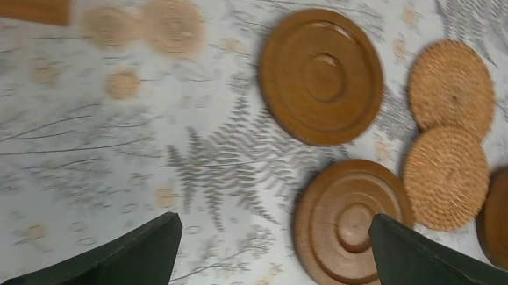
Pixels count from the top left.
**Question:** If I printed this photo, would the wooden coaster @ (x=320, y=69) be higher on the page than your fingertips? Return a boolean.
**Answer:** True.

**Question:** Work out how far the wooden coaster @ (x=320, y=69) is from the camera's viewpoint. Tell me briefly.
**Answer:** Roughly 27.1 cm.

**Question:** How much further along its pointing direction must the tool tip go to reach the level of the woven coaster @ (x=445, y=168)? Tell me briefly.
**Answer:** Around 12.2 cm to go.

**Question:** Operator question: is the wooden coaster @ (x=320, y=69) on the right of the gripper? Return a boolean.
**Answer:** True

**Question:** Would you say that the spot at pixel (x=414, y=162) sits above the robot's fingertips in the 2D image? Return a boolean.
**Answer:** True.

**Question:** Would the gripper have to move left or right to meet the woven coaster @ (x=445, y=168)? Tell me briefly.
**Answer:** Right!

